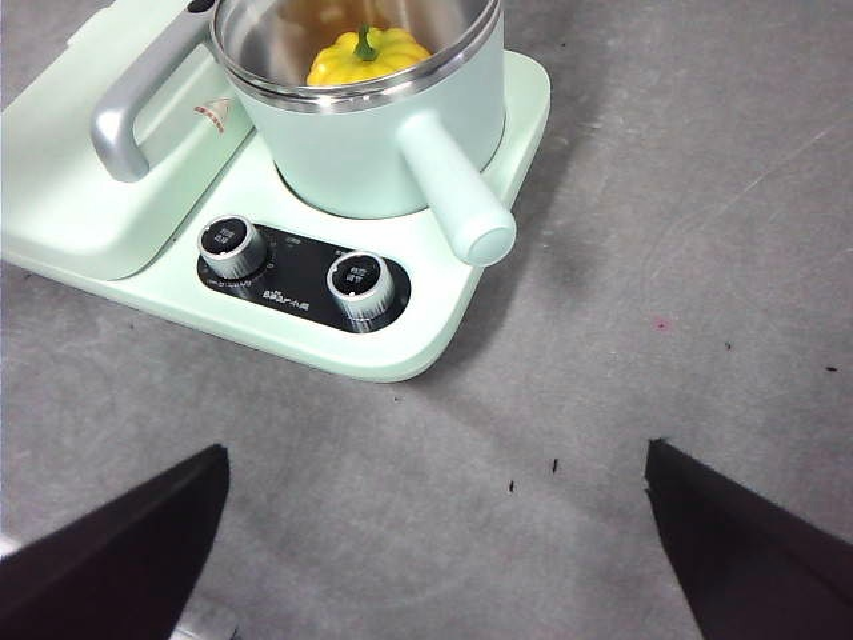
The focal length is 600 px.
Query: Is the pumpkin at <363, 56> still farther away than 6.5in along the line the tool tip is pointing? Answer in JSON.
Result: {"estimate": true}
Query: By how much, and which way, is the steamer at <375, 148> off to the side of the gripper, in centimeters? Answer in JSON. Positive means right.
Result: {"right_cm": -3.3}
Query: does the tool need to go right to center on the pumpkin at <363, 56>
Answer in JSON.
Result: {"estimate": false}
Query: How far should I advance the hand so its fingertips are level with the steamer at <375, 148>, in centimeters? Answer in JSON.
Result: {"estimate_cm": 21.7}
